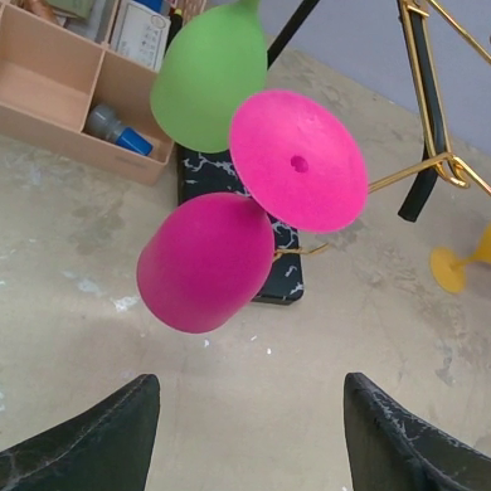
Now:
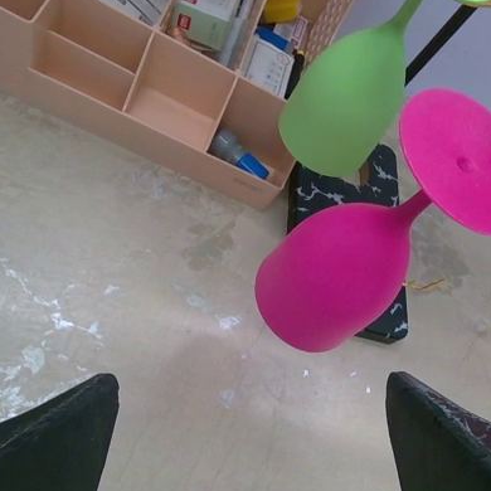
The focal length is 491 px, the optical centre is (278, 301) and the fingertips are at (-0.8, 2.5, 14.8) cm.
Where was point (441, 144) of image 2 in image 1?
[273, 147]
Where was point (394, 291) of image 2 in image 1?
[263, 273]
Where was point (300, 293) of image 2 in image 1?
[174, 284]
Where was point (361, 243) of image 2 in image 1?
[224, 235]
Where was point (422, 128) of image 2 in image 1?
[253, 135]
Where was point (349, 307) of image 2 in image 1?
[220, 294]
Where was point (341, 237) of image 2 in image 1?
[205, 230]
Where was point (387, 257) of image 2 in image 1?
[248, 246]
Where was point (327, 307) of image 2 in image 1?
[201, 296]
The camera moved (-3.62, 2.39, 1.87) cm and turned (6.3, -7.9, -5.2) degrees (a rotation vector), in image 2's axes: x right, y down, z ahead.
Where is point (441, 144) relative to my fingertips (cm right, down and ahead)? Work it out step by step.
Same point in image 1: (273, 147)
Lens distortion: small
Without the rotation = (273, 147) rotated by (-6.3, 7.9, 5.2) degrees = (352, 207)
Shift in x = 352 - 441 = -89 px
Pixels from centre = 352 - 278 = 74 px
Depth = (focal length · move right - pixels from centre · move ahead) / shift = (491 · (-3.62) - 74 · 1.87) / (-89) = (-1777.42 - 138.38) / (-89) = -1915.8 / (-89) = 21.5 cm
Right of the camera = (x - centre x) · depth / focal length = (441 - 278) · 21.5 / 491 = 7.1 cm
Down from the camera = (y - centre y) · depth / focal length = (144 - 301) · 21.5 / 491 = -6.9 cm
From the fingertips = (right, down, depth) - fingertips = (7.1, -6.9, 21.5) - (-0.8, 2.5, 14.8) = (7.9, -9.4, 6.7) cm
Between the fingers? no
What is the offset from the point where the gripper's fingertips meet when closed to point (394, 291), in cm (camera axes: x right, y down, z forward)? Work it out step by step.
Same point in image 1: (263, 273)
Lens distortion: small
Without the rotation = (263, 273) rotated by (-6.3, 7.9, 5.2) degrees = (331, 329)
Shift in x = 331 - 394 = -63 px
Pixels from centre = 331 - 278 = 53 px
Depth = (focal length · move right - pixels from centre · move ahead) / shift = (491 · (-3.62) - 53 · 1.87) / (-63) = (-1777.42 - 99.11) / (-63) = -1876.53 / (-63) = 29.8 cm
Right of the camera = (x - centre x) · depth / focal length = (394 - 278) · 29.8 / 491 = 7.0 cm
Down from the camera = (y - centre y) · depth / focal length = (291 - 301) · 29.8 / 491 = -0.6 cm
From the fingertips = (right, down, depth) - fingertips = (7.0, -0.6, 29.8) - (-0.8, 2.5, 14.8) = (7.8, -3.1, 15.0) cm
Between the fingers? no
